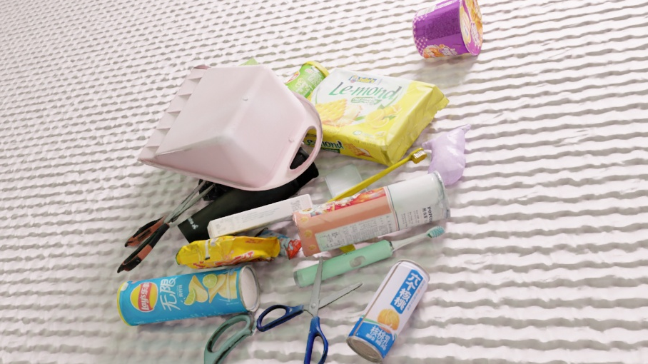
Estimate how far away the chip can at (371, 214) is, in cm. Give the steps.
Edge pixels: (298, 234), (446, 193)
Actual span across the view ≈ 21.9 cm
Span in the image = √((446 - 298)² + (234 - 193)²) = 154 px
Focal length ≈ 650 px
Distance = focal length · actual span / span in the image = 650 · 21.9 / 154 = 92.4 cm
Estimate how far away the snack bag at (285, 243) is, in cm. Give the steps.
Edge pixels: (257, 233), (299, 251)
Actual span across the view ≈ 7.1 cm
Span in the image = √((299 - 257)² + (251 - 233)²) = 46 px
Distance = focal length · actual span / span in the image = 650 · 7.1 / 46 = 100.3 cm
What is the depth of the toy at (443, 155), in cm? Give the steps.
Edge pixels: (447, 132), (447, 186)
Actual span across the view ≈ 8.3 cm
Span in the image = 186 - 132 = 54 px
Distance = focal length · actual span / span in the image = 650 · 8.3 / 54 = 99.9 cm
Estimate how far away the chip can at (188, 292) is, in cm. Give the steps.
Edge pixels: (117, 304), (259, 287)
Actual span across the view ≈ 21.6 cm
Span in the image = √((259 - 117)² + (304 - 287)²) = 143 px
Distance = focal length · actual span / span in the image = 650 · 21.6 / 143 = 98.2 cm
